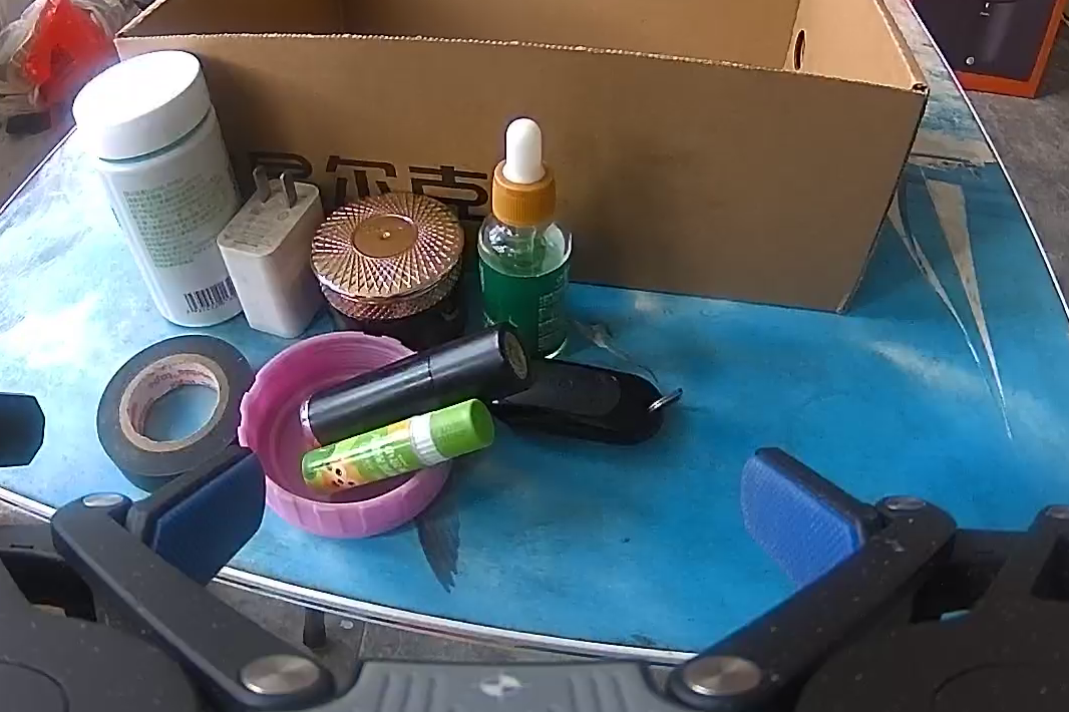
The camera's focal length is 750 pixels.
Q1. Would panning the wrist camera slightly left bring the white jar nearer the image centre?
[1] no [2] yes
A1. [2]

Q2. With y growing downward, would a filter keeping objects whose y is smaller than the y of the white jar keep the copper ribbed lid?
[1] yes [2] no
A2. [2]

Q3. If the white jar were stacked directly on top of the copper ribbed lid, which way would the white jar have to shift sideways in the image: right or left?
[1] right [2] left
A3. [1]

